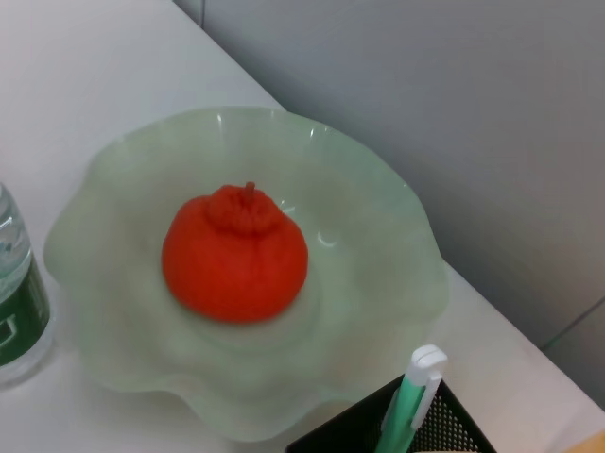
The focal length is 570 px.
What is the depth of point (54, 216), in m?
0.369
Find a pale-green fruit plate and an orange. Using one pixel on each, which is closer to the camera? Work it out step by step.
Pale-green fruit plate: pixel (378, 217), depth ≈ 37.3 cm
Orange: pixel (235, 255), depth ≈ 31.8 cm
Comparison: 31.8 < 37.3
Answer: orange
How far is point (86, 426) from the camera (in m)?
0.299
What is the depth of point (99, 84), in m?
0.446
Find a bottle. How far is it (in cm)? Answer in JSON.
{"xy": [14, 301], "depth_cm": 25.3}
